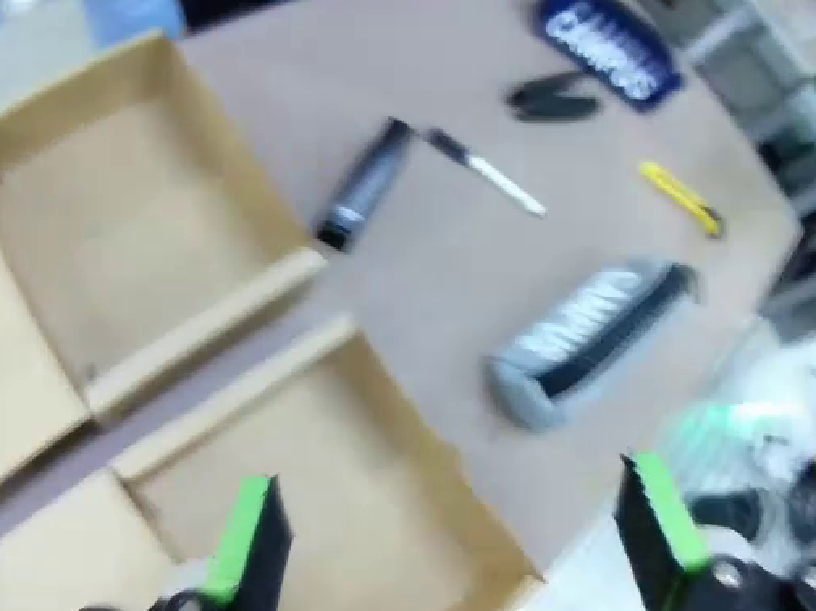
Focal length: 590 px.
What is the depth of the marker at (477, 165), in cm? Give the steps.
Actual size: about 14.8 cm
Opposite edges: (428, 131), (545, 213)
Size in the image = sqrt((545 - 428)^2 + (213 - 131)^2) = 143 px
Distance from the camera = focal length * actual size / size in the image = 590 * 14.8 / 143 = 61.1 cm
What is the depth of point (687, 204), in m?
0.712
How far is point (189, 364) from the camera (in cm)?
37.5
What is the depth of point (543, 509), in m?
0.506
